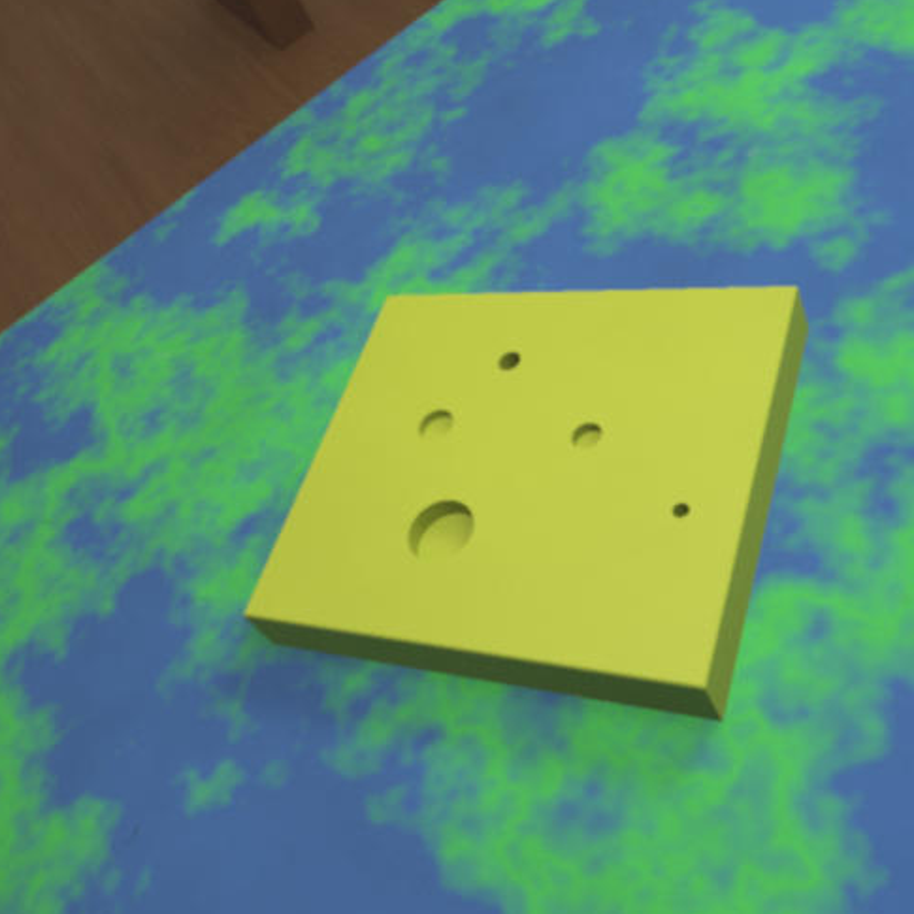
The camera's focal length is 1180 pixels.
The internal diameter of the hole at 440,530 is 0.02 m.
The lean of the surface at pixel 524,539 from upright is 90 degrees.
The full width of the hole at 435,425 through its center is 0.01 m.
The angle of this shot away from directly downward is 43 degrees.
